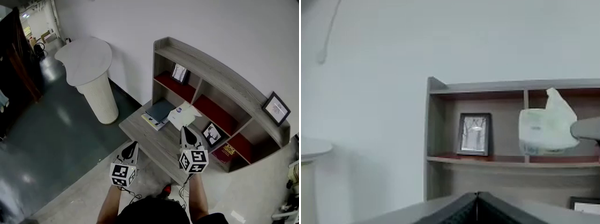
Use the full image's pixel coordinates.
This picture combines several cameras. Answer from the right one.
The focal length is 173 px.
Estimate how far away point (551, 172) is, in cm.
53.0
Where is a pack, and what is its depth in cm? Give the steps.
Pixel: (547, 126)
Edges: (518, 124), (576, 118)
Size in the image = √((576 − 518)² + (124 − 118)²) = 58 px
Physical size ≈ 9.5 cm
Depth = focal length × physical size / size in the image = 173 × 9.5 / 58 = 28.3 cm
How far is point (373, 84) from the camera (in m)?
0.82
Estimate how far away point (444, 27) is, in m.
0.75
